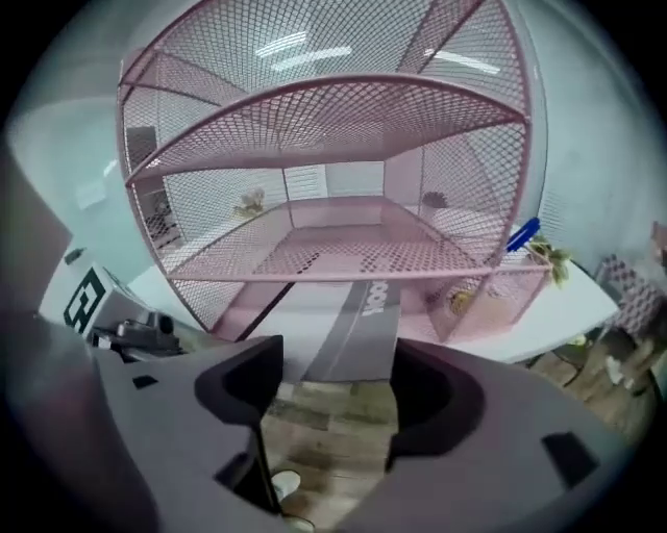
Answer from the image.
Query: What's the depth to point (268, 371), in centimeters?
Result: Depth: 7.1 centimeters.
